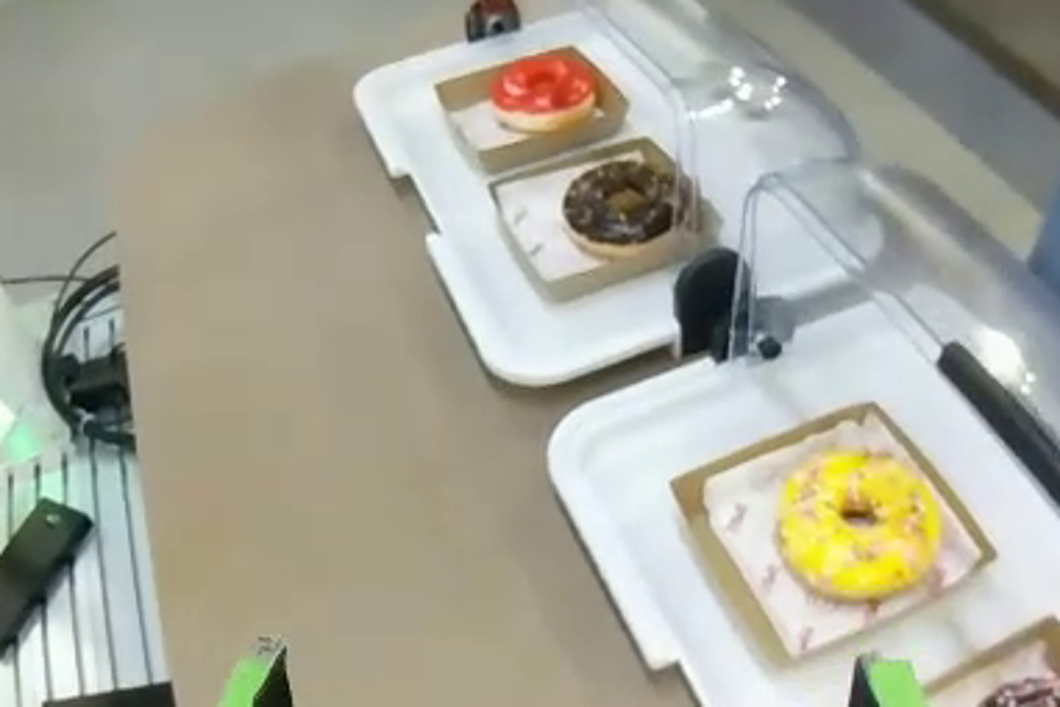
Prompt: To drag the red donut @ column 543, row 90 across to the yellow donut @ column 858, row 513, does it go up or down in the image?
Response: Down

Prompt: quick one: does the yellow donut @ column 858, row 513 move right or left to get to the red donut @ column 543, row 90?
Response: Left

Prompt: Is the red donut @ column 543, row 90 too wide to go between the gripper's fingers at their full opening of 6.3cm? Yes or no?
Response: Yes

Prompt: The yellow donut @ column 858, row 513 is the goal; which way does the red donut @ column 543, row 90 move relative to the camera: farther or closer?
Response: Closer

